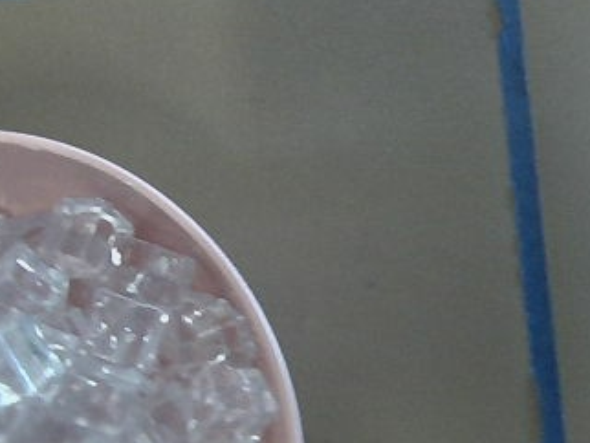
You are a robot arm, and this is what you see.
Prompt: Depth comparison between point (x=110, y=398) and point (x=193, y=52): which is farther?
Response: point (x=193, y=52)

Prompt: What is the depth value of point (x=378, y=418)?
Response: 0.332 metres

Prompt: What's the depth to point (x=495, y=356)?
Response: 0.329 metres

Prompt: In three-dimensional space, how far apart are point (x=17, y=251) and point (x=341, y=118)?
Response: 0.135 metres

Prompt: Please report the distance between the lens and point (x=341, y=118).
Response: 0.342 metres

